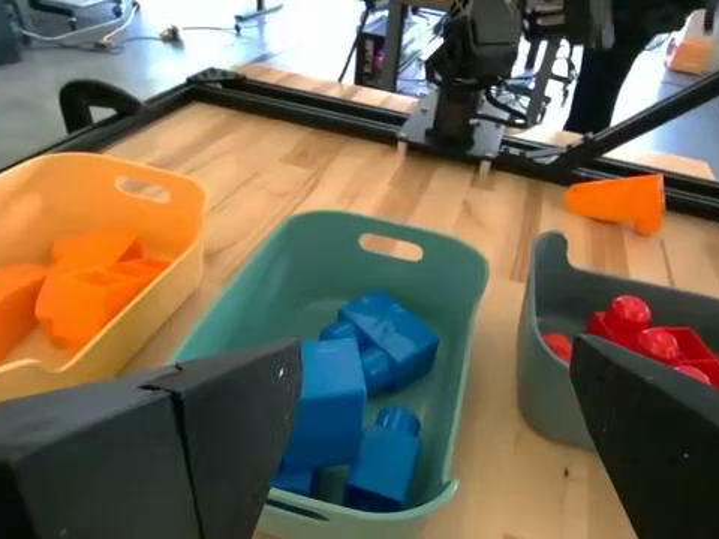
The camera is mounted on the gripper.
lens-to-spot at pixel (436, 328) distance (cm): 35.4
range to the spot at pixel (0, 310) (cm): 31.8
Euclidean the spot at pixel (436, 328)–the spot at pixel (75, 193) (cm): 30.5
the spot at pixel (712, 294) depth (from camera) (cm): 44.6
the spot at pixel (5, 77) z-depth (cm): 284.7
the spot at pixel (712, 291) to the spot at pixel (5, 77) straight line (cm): 351.5
